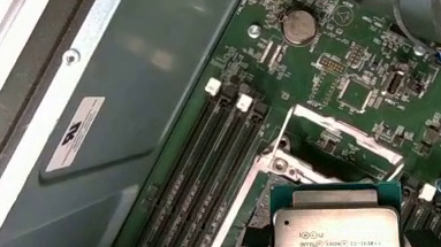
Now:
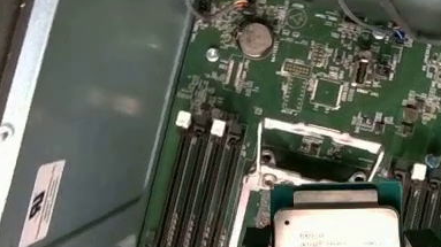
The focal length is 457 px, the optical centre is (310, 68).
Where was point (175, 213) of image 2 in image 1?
[182, 174]
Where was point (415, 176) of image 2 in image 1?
[422, 196]
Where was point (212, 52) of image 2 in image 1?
[254, 28]
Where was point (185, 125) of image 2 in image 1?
[213, 93]
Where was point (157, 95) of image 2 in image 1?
[192, 57]
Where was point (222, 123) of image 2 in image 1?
[249, 99]
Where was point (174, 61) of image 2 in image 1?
[216, 28]
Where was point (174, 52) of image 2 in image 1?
[219, 19]
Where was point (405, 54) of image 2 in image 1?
[440, 76]
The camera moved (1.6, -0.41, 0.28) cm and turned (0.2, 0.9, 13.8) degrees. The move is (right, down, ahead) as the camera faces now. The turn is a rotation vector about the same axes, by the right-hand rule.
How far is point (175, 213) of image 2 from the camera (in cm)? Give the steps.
In image 1: (182, 174)
Lens distortion: small
With the camera's turn undone = (182, 174) rotated by (-0.2, -0.9, -13.8) degrees = (204, 205)
Shift in x = 204 - 175 = 29 px
Pixels from centre = 204 - 310 = -106 px
Depth = (focal length * move right - pixels from centre * move ahead) / shift = (457 * 1.6 - (-106) * 0.28) / 29 = (731.2 - (-29.68)) / 29 = 760.88 / 29 = 26.2 cm
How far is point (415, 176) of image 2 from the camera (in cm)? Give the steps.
In image 1: (422, 196)
Lens distortion: small
With the camera's turn undone = (422, 196) rotated by (-0.2, -0.9, -13.8) degrees = (442, 168)
Shift in x = 442 - 415 = 27 px
Pixels from centre = 442 - 310 = 132 px
Depth = (focal length * move right - pixels from centre * move ahead) / shift = (457 * 1.6 - 132 * 0.28) / 27 = (731.2 - 36.96) / 27 = 694.24 / 27 = 25.7 cm
